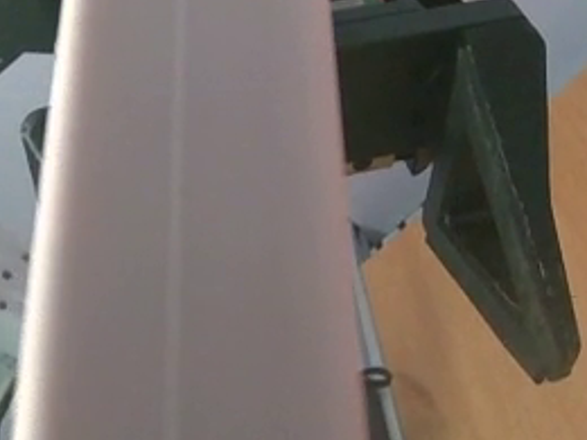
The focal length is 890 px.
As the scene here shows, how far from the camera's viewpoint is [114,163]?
6.6 cm

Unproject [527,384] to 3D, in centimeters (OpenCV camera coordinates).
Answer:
(15.0, 10.7, 58.8)

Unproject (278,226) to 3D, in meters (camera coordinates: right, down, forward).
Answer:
(-0.001, 0.001, 0.065)

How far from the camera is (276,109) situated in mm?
70

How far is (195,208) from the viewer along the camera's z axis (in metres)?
0.065

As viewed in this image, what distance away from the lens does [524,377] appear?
1.948 feet

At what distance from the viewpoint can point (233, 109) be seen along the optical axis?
0.229 feet

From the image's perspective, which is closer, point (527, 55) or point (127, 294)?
point (127, 294)

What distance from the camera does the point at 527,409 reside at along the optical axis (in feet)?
1.890

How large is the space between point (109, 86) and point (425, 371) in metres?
0.625

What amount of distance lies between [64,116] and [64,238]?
0.012m

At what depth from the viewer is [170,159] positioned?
0.067m

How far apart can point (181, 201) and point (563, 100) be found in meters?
0.709

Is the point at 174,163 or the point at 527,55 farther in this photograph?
the point at 527,55

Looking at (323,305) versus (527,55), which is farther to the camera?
(527,55)

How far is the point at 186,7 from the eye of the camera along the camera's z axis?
2.96 inches

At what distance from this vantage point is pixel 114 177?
0.215ft

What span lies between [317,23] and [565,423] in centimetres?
51.7

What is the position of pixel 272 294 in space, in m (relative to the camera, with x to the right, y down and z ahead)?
(-0.002, 0.005, 0.062)
